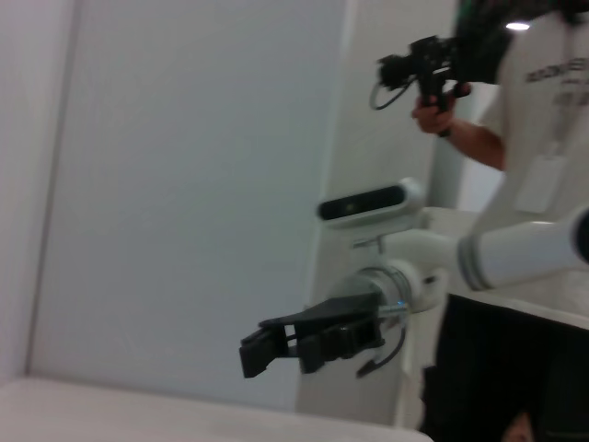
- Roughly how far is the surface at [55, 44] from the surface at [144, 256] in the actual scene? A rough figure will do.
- About 30 cm.
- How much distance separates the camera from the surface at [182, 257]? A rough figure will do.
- About 77 cm.
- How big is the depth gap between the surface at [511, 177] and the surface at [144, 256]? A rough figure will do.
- About 29 cm.
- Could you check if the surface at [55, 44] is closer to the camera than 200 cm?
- Yes.
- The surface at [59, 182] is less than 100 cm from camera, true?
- Yes.
